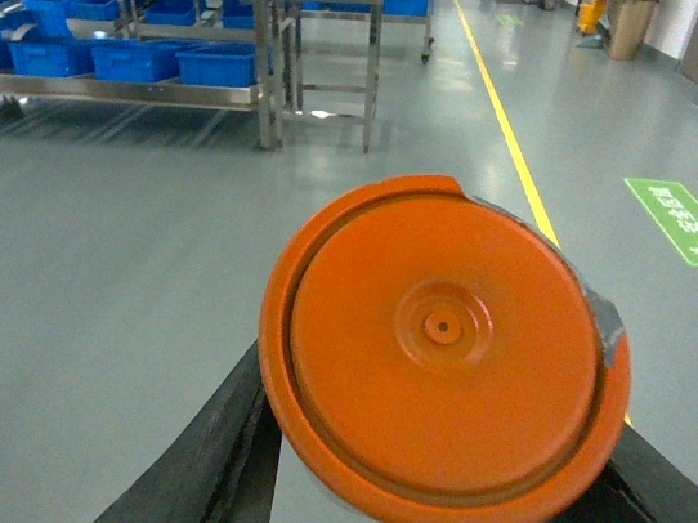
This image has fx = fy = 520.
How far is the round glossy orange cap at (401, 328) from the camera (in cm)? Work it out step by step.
Physical span ≈ 4.8 cm
Endpoints: (302, 229), (574, 501)
Span in pixels = √((574 - 302)² + (501 - 229)²) = 385 px
Distance = focal length · physical span / span in pixels = 520 · 4.8 / 385 = 6.5 cm
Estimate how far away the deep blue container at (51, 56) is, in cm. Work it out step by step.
Physical span ≈ 16.9 cm
Endpoints: (51, 40), (51, 76)
Span in pixels = 76 - 40 = 36 px
Distance = focal length · physical span / span in pixels = 520 · 16.9 / 36 = 244.1 cm
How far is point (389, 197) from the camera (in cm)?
7.1
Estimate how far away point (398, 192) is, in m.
0.071
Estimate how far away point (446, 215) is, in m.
0.070
